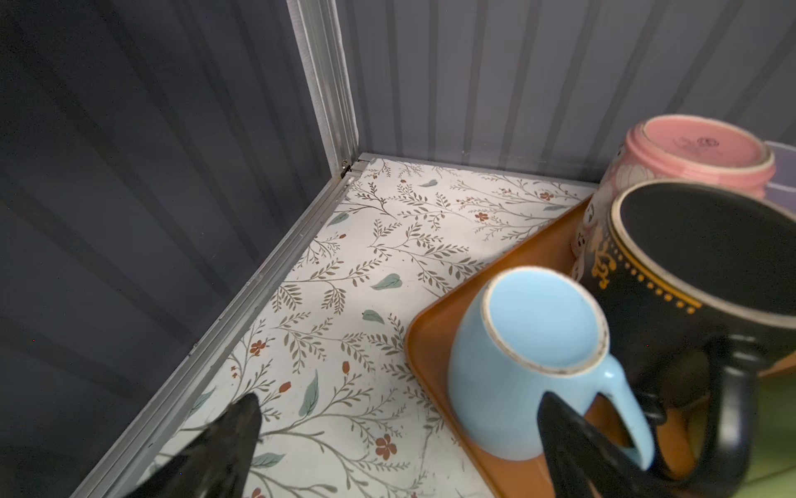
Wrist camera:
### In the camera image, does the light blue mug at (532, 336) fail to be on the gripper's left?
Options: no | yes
yes

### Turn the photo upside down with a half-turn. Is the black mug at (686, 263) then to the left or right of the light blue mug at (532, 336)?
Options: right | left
left

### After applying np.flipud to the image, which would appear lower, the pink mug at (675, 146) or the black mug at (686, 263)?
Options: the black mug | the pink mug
the pink mug

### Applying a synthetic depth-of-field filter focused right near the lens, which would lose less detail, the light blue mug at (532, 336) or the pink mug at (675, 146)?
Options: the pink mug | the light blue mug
the light blue mug

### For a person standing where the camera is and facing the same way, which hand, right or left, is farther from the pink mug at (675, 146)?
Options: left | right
left

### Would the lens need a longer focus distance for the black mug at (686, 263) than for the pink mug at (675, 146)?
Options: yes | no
no

